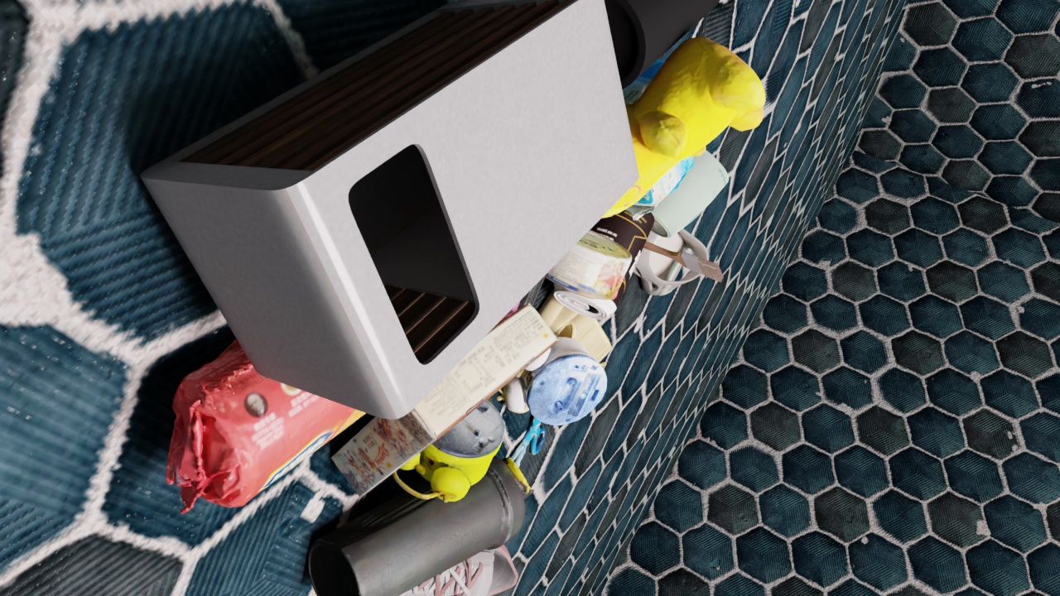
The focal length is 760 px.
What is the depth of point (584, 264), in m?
0.69
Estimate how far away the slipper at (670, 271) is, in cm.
112.1
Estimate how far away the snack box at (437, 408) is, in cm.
59.1
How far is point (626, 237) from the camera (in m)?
0.78
